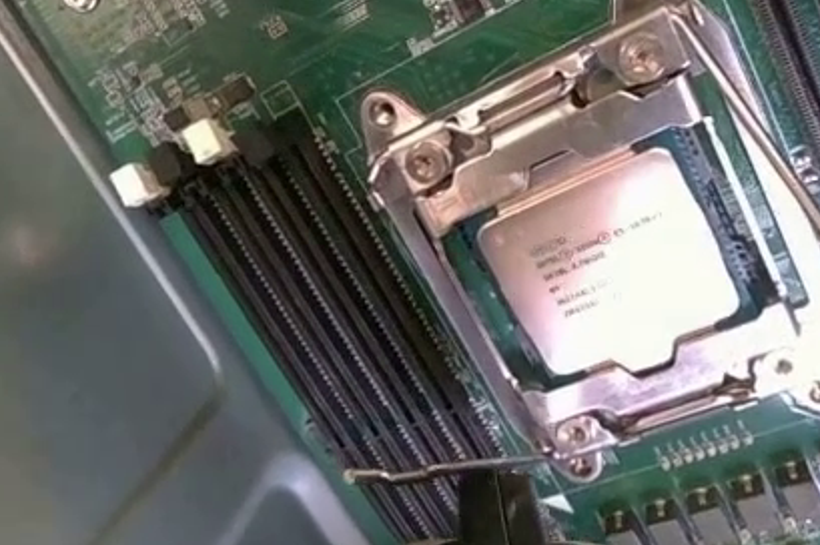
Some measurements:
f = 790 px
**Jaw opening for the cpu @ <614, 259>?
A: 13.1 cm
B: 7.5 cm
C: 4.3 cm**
C

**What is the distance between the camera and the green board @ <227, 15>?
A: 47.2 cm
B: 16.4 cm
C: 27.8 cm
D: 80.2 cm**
B

